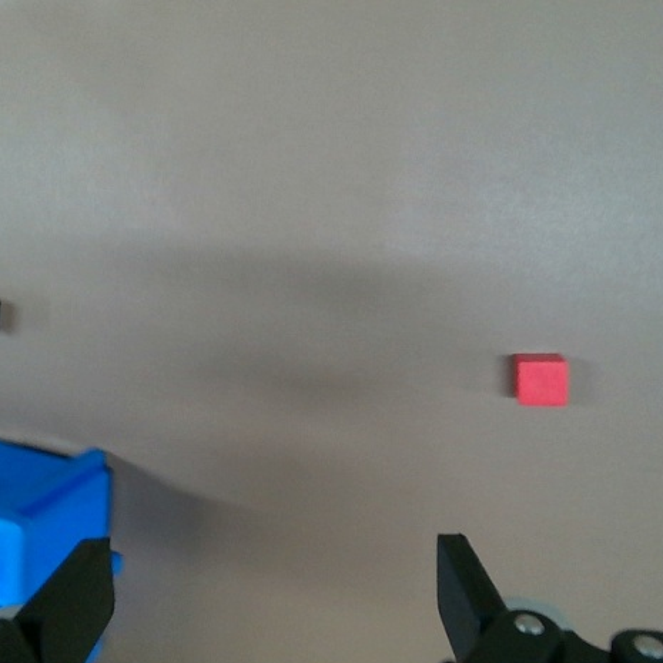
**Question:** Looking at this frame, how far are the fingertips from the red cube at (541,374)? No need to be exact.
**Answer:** 32 cm

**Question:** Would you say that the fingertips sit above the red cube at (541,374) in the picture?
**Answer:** no

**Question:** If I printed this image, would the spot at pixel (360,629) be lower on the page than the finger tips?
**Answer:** yes

